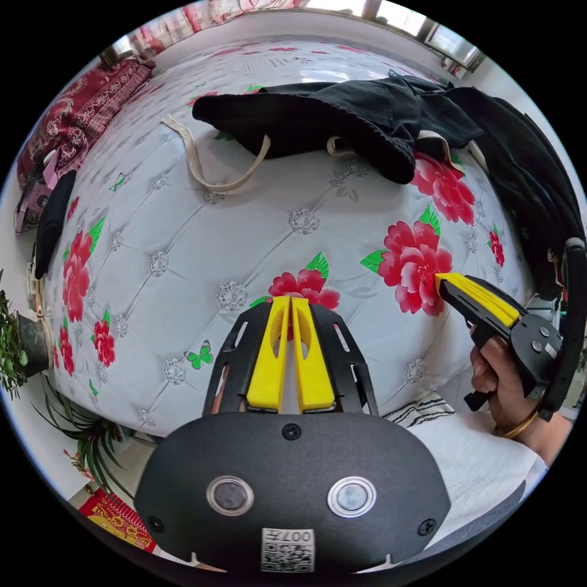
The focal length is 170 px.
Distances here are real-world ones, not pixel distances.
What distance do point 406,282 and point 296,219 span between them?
133mm

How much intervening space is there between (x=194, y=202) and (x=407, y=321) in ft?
0.882

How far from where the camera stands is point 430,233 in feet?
0.543

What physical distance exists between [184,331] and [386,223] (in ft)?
0.791

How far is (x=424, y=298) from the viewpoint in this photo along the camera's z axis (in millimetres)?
161

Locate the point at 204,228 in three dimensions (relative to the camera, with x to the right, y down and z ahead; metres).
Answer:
(-0.097, -0.072, 0.156)

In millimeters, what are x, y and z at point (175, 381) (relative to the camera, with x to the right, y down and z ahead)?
(-131, 91, 144)

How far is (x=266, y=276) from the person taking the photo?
15.5 centimetres

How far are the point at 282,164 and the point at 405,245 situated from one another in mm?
169

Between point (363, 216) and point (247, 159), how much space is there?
6.04 inches

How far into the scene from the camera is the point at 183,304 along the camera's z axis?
0.491 feet

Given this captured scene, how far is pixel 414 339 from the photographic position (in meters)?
0.156

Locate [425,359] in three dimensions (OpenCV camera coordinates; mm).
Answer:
(146, 70, 155)

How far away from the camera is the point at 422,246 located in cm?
16.5

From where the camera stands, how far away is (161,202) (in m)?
0.155

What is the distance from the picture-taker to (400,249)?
0.163m

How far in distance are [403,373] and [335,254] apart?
14.6 centimetres

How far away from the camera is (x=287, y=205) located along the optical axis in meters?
0.161
